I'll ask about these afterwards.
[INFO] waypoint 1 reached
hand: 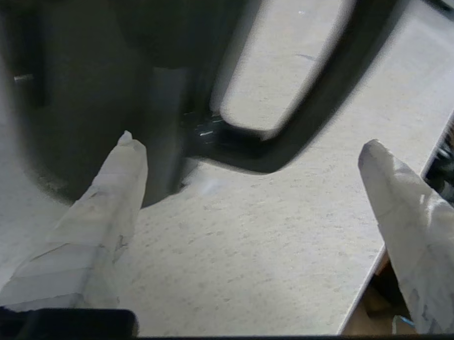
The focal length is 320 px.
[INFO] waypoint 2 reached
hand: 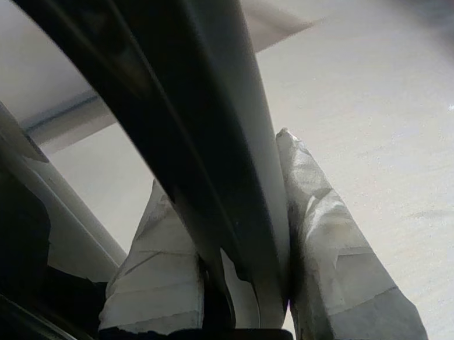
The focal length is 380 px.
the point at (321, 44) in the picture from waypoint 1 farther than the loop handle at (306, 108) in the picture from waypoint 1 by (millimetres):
303
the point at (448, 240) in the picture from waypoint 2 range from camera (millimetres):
419
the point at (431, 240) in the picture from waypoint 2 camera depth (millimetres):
418
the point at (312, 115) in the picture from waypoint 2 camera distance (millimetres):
547
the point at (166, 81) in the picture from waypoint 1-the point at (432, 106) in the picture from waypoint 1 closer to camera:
point at (166, 81) in the picture from waypoint 1
